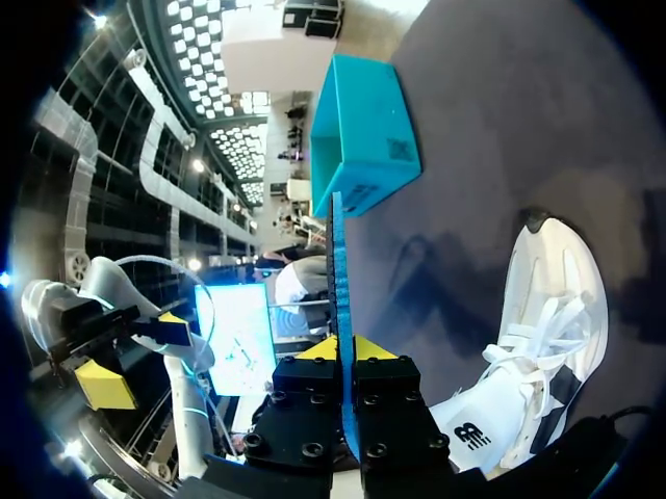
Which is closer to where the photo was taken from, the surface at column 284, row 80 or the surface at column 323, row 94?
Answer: surface at column 323, row 94
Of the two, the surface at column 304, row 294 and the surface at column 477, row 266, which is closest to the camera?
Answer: surface at column 477, row 266
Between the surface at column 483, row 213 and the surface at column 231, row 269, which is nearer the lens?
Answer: surface at column 483, row 213
